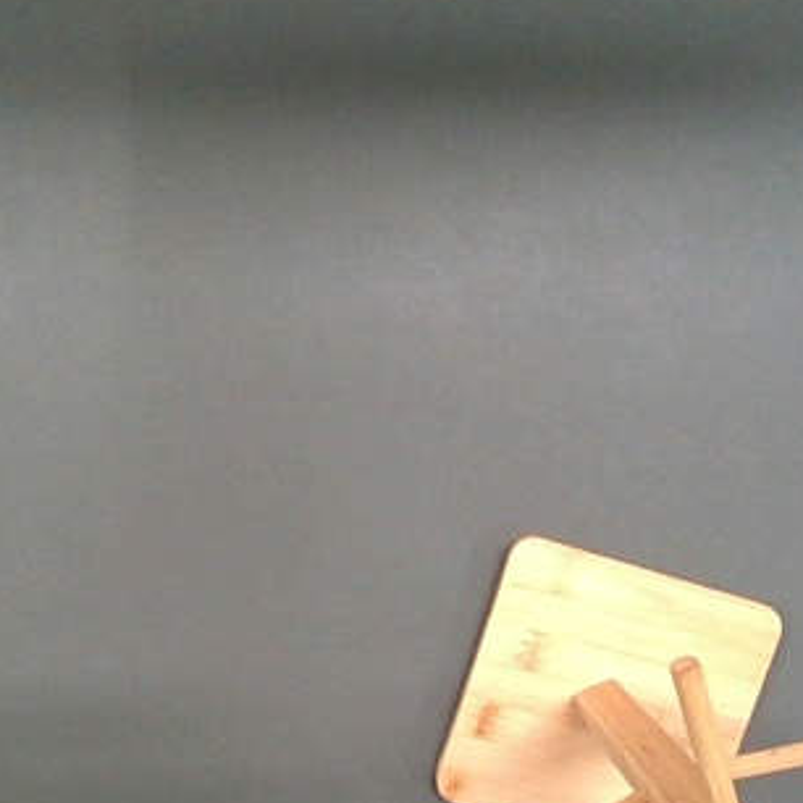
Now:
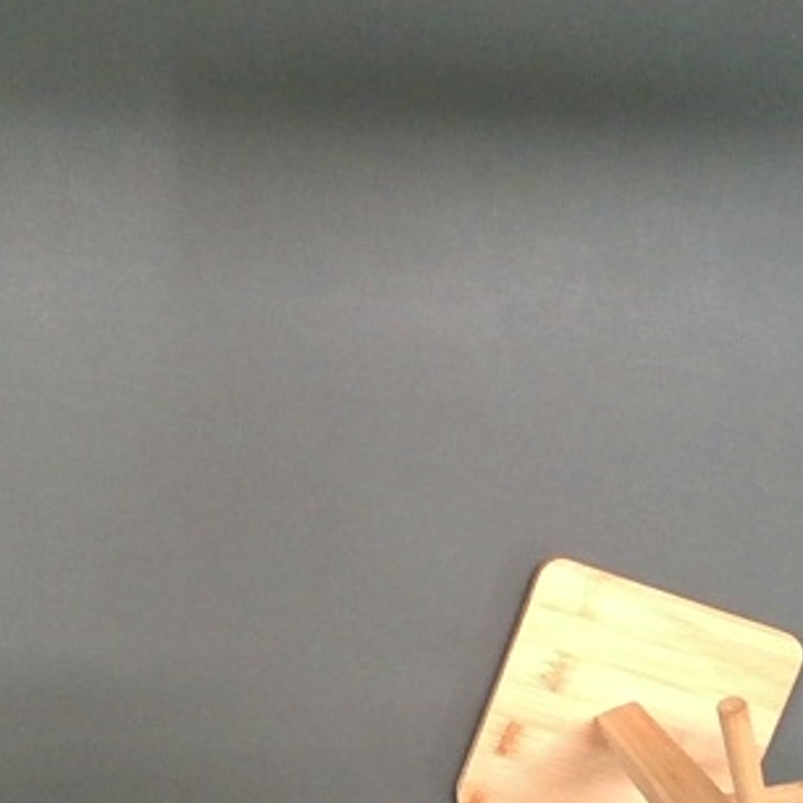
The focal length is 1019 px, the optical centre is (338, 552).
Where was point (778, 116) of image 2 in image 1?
[733, 84]
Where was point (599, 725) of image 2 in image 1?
[577, 704]
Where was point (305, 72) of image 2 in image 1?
[256, 56]
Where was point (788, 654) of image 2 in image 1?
[766, 626]
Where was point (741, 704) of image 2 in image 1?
[694, 663]
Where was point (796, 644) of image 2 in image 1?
[774, 615]
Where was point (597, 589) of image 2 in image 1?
[569, 566]
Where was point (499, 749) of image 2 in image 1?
[477, 731]
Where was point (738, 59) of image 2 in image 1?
[691, 27]
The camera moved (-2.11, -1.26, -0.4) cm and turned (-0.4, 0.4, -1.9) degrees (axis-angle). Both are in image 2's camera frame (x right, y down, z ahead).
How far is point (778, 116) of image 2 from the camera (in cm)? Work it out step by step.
Same point in image 1: (733, 84)
Lens distortion: small
Without the rotation = (733, 84) rotated by (0.4, -0.4, 1.9) degrees = (741, 90)
Parallax in x = 741 - 778 = -37 px
Pixels from centre = 741 - 338 = 403 px
Depth = (focal length · move right - pixels from centre · move ahead) / parallax = (1019 · (-2.11) - 403 · (-0.4)) / (-37) = (-2150.09 - (-161.2)) / (-37) = -1988.89 / (-37) = 53.8 cm
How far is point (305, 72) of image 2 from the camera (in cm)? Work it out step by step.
Same point in image 1: (256, 56)
Lens distortion: small
Without the rotation = (256, 56) rotated by (0.4, -0.4, 1.9) degrees = (265, 44)
Parallax in x = 265 - 305 = -40 px
Pixels from centre = 265 - 338 = -73 px
Depth = (focal length · move right - pixels from centre · move ahead) / parallax = (1019 · (-2.11) - (-73) · (-0.4)) / (-40) = (-2150.09 - 29.2) / (-40) = -2179.29 / (-40) = 54.5 cm
